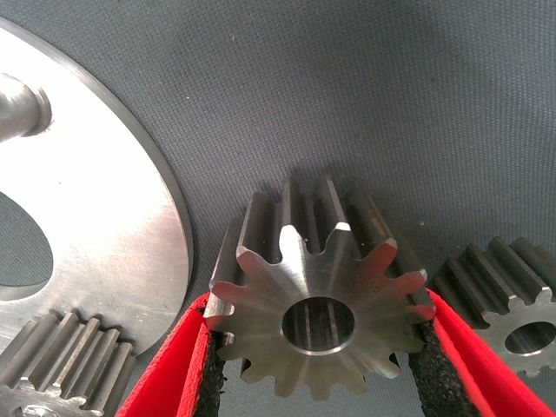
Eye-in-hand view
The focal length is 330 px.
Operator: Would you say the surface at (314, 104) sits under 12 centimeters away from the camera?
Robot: Yes
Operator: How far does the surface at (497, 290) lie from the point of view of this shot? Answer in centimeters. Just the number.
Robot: 10
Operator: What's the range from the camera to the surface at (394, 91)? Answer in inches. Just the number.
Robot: 3
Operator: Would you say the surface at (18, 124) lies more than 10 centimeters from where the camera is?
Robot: No
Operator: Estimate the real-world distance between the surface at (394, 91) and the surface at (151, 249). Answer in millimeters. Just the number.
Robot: 84
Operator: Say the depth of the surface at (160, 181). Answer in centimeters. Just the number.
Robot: 9
